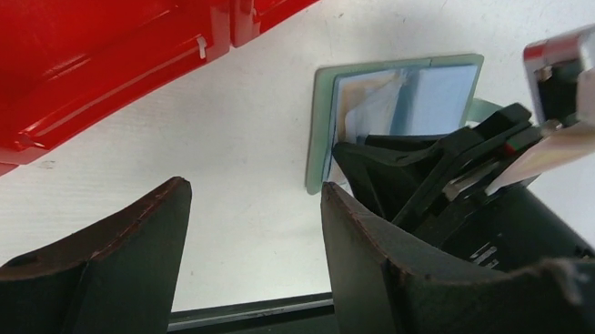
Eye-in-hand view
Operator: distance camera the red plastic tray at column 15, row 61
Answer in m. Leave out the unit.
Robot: 0.196
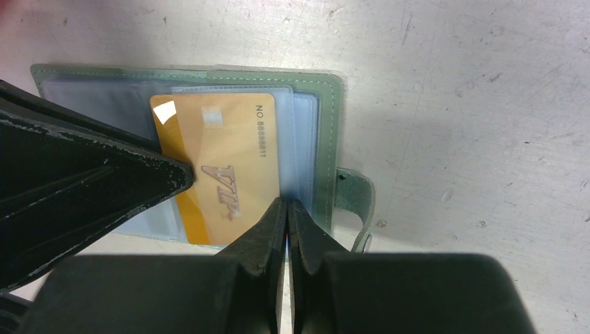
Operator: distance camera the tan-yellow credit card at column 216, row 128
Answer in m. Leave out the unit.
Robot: 0.134
